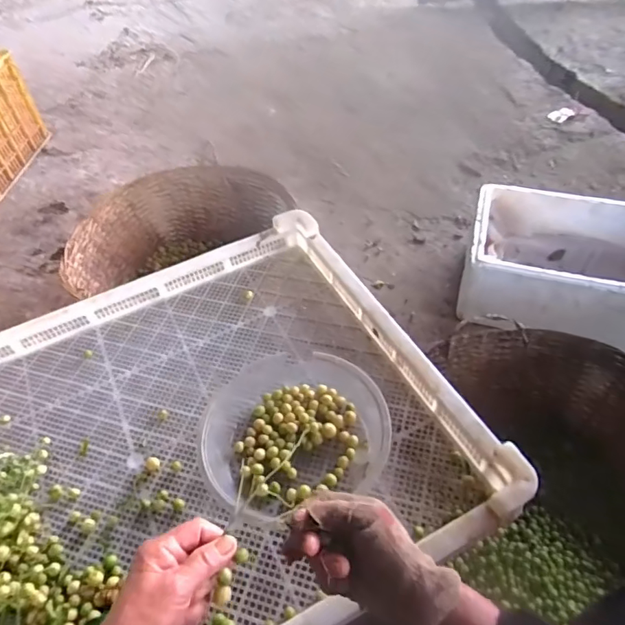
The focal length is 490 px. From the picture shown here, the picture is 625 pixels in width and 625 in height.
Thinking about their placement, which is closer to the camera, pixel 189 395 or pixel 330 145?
pixel 189 395

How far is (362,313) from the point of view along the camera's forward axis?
81.8 cm

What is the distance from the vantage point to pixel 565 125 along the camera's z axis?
203.8 centimetres

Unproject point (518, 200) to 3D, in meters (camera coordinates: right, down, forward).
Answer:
(0.598, -0.326, 1.421)

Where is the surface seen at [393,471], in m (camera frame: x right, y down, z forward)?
(0.109, 0.213, 0.656)

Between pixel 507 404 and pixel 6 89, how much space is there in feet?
7.54

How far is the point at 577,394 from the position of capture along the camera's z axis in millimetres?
1163

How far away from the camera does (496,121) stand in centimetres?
224.9

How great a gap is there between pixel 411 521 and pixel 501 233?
3.673 feet

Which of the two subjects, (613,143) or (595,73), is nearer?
(613,143)

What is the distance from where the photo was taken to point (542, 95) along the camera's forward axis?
2297 mm

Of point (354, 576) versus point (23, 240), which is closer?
point (354, 576)

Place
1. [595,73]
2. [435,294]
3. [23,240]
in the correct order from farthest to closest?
1. [595,73]
2. [23,240]
3. [435,294]

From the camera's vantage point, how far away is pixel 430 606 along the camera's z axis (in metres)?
0.37

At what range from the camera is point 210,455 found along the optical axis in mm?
648

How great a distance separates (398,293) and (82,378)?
90.3 cm

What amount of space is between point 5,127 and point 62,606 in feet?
7.00

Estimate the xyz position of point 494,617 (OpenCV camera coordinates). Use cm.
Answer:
(13.5, 22.7, 36.4)

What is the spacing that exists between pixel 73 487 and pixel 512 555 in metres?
0.71

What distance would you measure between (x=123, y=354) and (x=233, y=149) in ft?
5.46

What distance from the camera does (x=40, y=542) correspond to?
619mm

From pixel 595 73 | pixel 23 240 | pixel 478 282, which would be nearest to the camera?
pixel 478 282

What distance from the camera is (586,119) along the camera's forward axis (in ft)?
6.60
